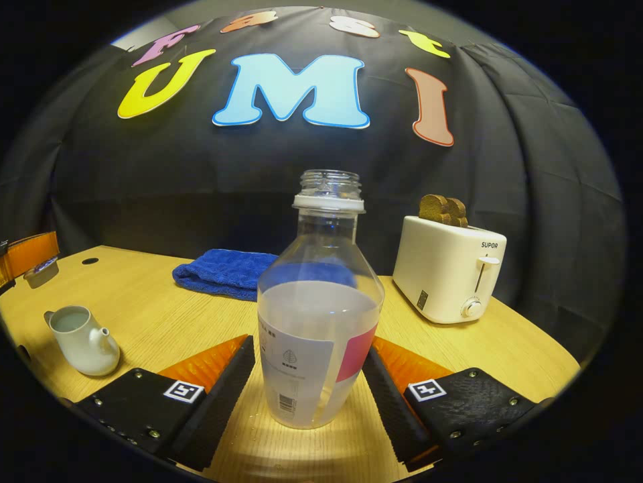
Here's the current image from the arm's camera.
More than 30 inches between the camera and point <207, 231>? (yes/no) no
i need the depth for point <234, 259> 15.9 inches
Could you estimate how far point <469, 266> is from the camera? 9.3 inches
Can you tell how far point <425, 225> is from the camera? 12.6 inches
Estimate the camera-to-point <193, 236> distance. 17.4 inches
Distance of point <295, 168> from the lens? 16.6 inches
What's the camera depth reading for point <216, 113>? 14.4 inches
